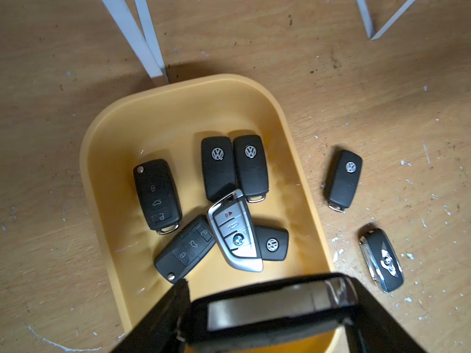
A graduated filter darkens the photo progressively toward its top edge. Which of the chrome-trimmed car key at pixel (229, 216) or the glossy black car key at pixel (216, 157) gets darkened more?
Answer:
the glossy black car key
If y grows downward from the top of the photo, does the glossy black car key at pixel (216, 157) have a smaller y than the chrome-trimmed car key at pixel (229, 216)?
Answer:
yes
